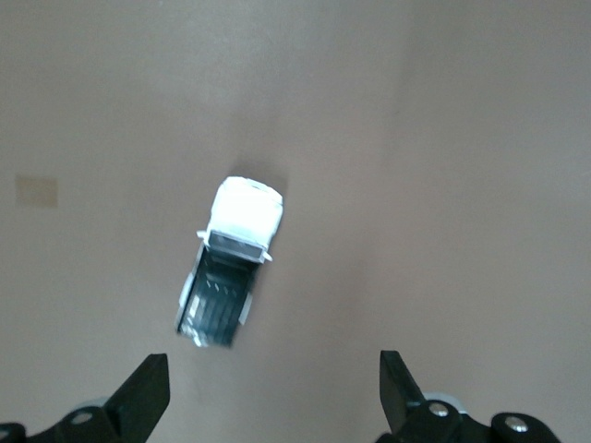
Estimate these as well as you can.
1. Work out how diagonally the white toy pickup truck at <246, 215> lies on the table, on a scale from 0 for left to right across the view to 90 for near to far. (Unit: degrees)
66
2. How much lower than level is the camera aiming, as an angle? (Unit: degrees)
78
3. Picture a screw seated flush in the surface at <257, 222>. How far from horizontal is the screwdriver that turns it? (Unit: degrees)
75
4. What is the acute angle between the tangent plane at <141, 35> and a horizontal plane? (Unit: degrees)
0
